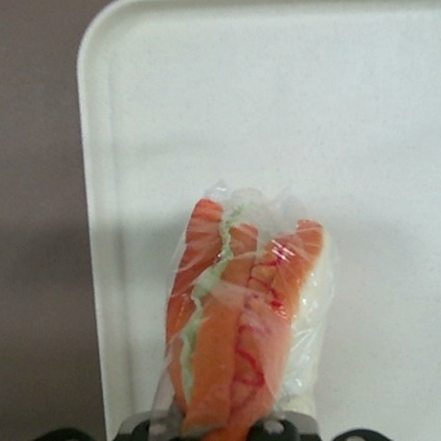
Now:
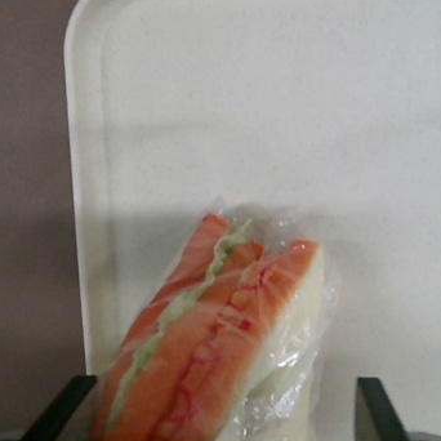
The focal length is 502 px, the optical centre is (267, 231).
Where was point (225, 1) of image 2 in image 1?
[220, 23]
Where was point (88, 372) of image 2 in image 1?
[102, 365]
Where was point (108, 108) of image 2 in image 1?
[116, 121]
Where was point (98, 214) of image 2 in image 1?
[108, 217]
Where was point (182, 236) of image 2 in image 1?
[186, 235]
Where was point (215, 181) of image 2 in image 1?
[215, 184]
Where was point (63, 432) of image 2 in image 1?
on the gripper
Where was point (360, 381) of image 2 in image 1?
on the gripper
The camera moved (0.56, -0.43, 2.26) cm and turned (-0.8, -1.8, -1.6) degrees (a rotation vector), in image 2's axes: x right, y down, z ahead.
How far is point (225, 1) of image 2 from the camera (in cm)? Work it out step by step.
Same point in image 1: (220, 23)
Lens distortion: small
Without the rotation = (220, 23) rotated by (0.8, 1.8, 1.6) degrees = (242, 14)
Parallax in x = 242 - 225 = 17 px
Pixels from centre = 242 - 267 = -25 px
Depth = (focal length * move right - pixels from centre * move ahead) / parallax = (502 * 0.56 - (-25) * 2.26) / 17 = (281.12 - (-56.5)) / 17 = 337.62 / 17 = 19.9 cm
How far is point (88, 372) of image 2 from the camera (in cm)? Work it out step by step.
Same point in image 1: (102, 365)
Lens distortion: small
Without the rotation = (102, 365) rotated by (0.8, 1.8, 1.6) degrees = (116, 352)
Parallax in x = 116 - 88 = 28 px
Pixels from centre = 116 - 267 = -151 px
Depth = (focal length * move right - pixels from centre * move ahead) / parallax = (502 * 0.56 - (-151) * 2.26) / 28 = (281.12 - (-341.26)) / 28 = 622.38 / 28 = 22.2 cm
